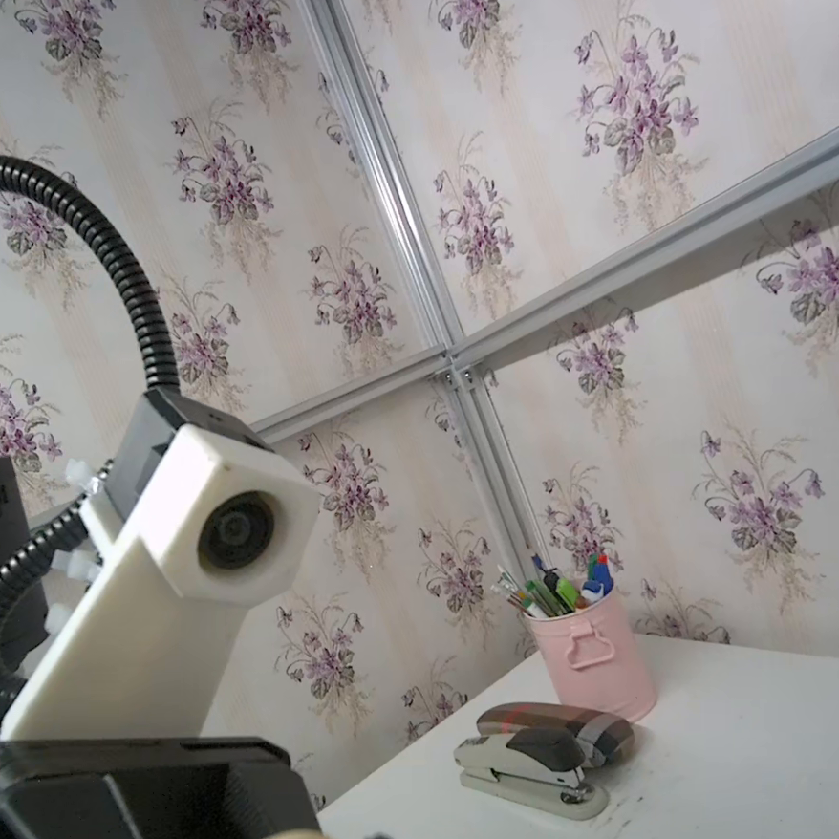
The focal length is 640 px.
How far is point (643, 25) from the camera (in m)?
0.553
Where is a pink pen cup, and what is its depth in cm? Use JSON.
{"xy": [597, 672], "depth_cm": 60.6}
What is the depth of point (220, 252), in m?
0.768
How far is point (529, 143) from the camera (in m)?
0.682
